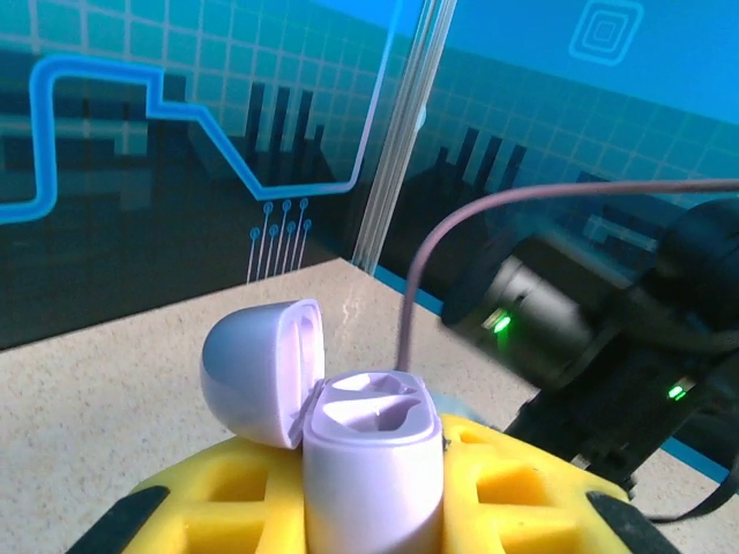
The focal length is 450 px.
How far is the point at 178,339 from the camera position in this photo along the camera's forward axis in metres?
0.547

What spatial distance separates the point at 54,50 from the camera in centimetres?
38.6

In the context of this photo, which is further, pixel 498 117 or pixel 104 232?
pixel 498 117

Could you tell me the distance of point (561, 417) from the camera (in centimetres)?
22.6

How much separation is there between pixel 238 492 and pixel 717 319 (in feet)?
0.647

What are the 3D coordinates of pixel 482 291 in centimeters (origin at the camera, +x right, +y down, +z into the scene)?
(5.0, 0.7, 19.9)

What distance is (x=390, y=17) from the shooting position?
677 millimetres

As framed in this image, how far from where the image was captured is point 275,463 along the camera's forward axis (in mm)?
71

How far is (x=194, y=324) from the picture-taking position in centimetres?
58.0

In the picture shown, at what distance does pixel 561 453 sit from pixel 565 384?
3.9cm

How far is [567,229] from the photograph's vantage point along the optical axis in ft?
2.244

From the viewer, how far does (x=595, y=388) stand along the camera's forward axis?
0.213 metres

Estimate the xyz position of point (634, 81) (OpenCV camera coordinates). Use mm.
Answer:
(354, -261, 594)

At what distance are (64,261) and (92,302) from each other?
6.6 cm

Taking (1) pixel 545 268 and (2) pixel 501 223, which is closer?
(1) pixel 545 268

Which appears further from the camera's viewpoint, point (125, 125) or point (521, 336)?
point (125, 125)

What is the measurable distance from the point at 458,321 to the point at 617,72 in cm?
58.2
